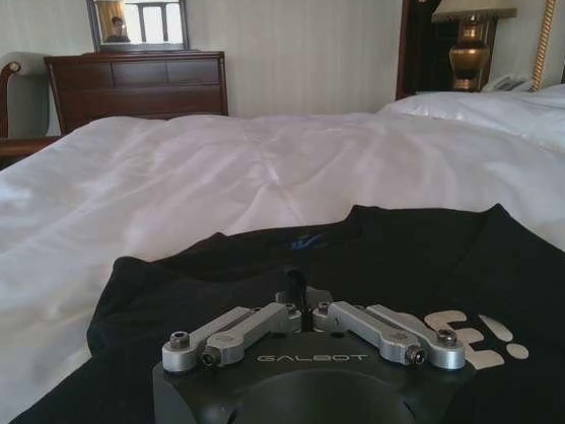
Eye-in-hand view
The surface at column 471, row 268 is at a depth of 15 inches.
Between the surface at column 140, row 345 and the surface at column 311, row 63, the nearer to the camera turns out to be the surface at column 140, row 345.
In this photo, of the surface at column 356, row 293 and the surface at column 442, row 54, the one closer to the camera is the surface at column 356, row 293.
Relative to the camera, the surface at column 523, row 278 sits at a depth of 14 inches.
